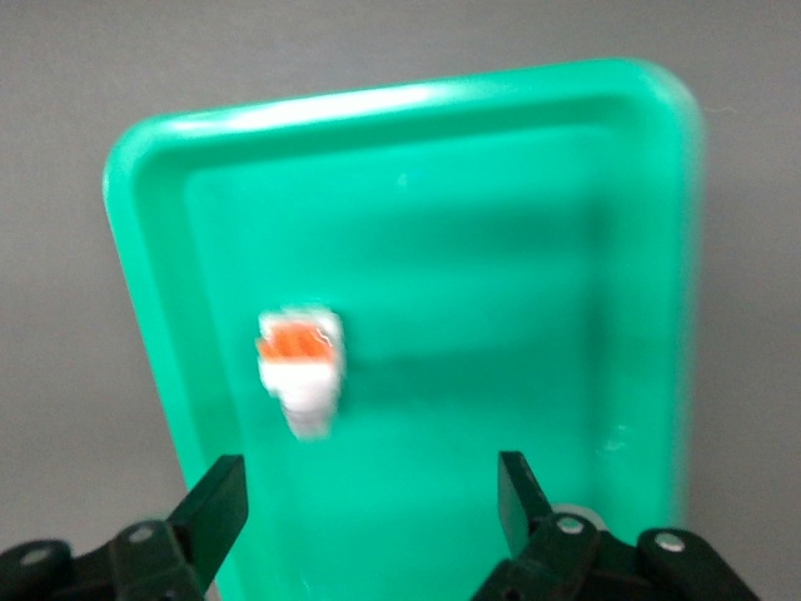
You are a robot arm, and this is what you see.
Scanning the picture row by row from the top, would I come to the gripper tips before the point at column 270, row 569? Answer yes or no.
Yes.
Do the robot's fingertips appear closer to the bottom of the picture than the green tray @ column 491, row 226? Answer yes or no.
Yes.
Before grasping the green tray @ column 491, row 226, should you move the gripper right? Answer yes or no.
Yes.
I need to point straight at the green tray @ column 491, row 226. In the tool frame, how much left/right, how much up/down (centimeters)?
Move the gripper 5.4cm right and 9.5cm up.
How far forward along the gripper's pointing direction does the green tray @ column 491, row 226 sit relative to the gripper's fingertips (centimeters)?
Estimated 9.0cm.
